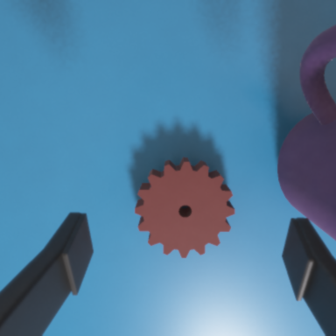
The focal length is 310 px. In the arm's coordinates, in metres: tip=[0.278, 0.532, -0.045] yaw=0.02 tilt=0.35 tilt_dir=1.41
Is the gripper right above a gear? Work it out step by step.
Gear: pixel (186, 220)
Going straight down, the gripper lands at: (182, 196)
Gap right in the image ≈ 0.002 m
Gap up in the image ≈ -0.014 m
Image right, in the arm's axes = (cos(yaw), sin(yaw)) = (cos(0.02), sin(0.02)) = (1.000, 0.020)
Image up, in the arm's axes = (-sin(yaw), cos(yaw)) = (-0.020, 1.000)
Move = gap right * image right + gap up * image up = 0.002 * (1.000, 0.020) + (-0.014) * (-0.020, 1.000) = (0.002, -0.014) m
Goal = tip + move = (0.278, 0.532) + (0.002, -0.014) = (0.280, 0.518) m
Distance to move = sqrt(0.002^2 + (-0.014)^2) = 0.014 m
Lined up (within 0.02 m)? 0.014 < 0.02, so yes
